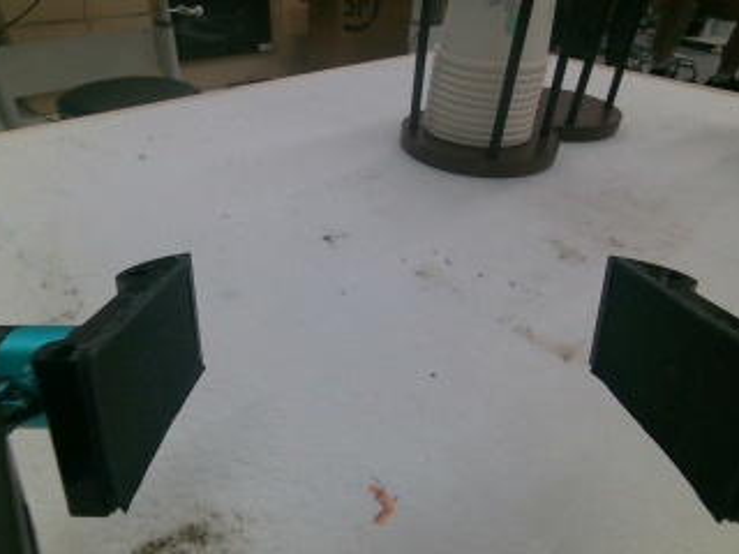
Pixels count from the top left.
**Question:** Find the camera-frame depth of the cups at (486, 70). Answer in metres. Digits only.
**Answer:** 0.295

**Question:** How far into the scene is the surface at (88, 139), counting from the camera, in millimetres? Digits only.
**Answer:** 335

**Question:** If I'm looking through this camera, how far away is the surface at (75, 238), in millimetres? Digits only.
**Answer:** 233

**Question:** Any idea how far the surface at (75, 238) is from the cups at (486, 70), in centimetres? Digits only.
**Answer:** 24.1

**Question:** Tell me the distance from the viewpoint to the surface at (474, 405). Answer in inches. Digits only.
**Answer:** 6.5

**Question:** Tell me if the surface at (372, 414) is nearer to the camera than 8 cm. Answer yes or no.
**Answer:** no

